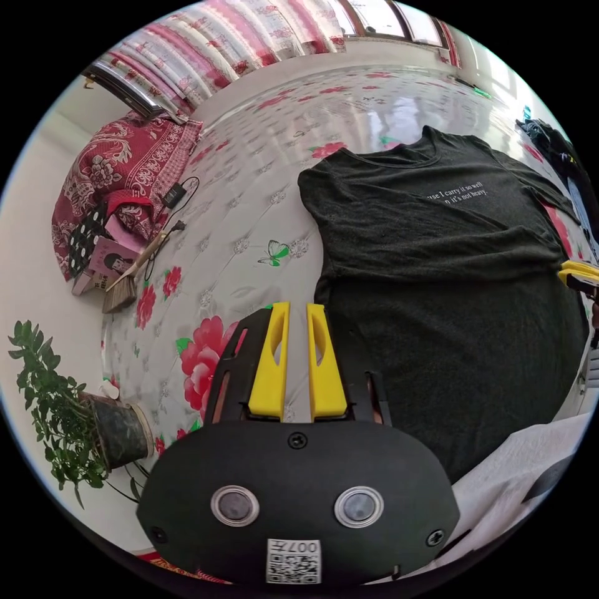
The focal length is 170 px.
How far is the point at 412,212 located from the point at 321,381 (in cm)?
25.5

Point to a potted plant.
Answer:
[62, 399]

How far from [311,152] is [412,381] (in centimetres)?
47.3

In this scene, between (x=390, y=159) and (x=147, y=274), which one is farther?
(x=147, y=274)

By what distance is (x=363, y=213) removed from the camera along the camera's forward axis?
224 millimetres

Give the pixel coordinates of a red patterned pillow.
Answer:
(118, 167)

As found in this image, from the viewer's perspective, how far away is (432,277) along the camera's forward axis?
170 millimetres

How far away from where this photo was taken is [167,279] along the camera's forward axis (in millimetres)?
370

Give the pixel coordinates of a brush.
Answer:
[126,284]

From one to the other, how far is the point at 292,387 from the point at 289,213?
27.3cm

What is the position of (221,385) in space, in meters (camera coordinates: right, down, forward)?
(-0.035, 0.036, 0.068)

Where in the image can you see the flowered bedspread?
[237,237]

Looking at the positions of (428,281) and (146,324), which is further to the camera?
(146,324)

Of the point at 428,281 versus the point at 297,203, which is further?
the point at 297,203

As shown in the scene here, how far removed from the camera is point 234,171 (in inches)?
15.87

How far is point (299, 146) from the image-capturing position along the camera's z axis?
338 mm

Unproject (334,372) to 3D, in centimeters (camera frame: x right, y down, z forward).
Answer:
(1.5, 3.1, 7.4)

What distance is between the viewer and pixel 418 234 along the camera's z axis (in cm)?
18.8

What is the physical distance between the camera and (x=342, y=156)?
265mm

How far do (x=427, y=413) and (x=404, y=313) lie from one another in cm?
12.2

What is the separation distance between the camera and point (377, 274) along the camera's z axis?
0.188 metres
